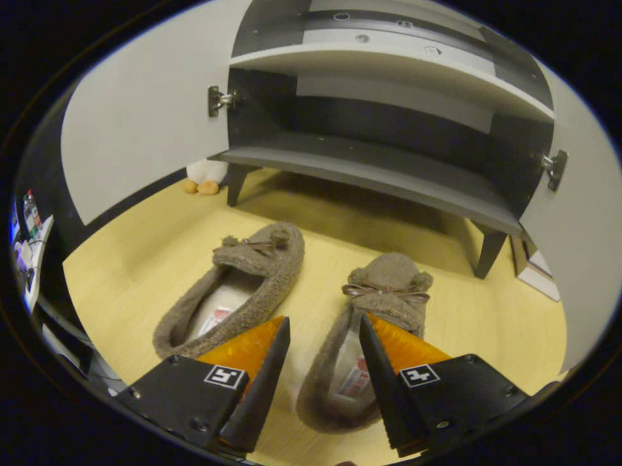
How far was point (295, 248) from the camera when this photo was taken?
0.223 metres

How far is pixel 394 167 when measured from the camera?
0.861 ft

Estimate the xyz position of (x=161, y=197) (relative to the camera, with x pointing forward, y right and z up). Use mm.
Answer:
(424, -384, 107)

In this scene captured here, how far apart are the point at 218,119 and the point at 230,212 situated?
0.194 metres

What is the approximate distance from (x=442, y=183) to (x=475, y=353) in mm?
254

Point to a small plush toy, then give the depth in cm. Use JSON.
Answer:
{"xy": [206, 175], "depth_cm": 40.9}

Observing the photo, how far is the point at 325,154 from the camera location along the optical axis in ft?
0.941

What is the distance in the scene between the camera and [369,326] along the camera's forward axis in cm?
12.1

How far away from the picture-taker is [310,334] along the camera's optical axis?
0.186 metres

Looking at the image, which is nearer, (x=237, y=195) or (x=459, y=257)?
(x=459, y=257)

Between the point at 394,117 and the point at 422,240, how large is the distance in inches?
12.49

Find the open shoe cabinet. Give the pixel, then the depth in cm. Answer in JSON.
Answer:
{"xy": [370, 168], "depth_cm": 24.7}

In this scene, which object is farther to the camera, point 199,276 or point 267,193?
point 267,193

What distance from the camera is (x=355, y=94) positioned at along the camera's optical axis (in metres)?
0.372

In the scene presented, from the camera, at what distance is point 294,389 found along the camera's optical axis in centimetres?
13.4

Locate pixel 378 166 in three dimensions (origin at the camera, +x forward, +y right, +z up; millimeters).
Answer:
(257, 89, 102)

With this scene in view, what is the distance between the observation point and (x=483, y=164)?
0.326 metres

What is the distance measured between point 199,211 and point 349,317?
36.0cm

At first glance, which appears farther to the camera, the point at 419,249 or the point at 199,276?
the point at 419,249
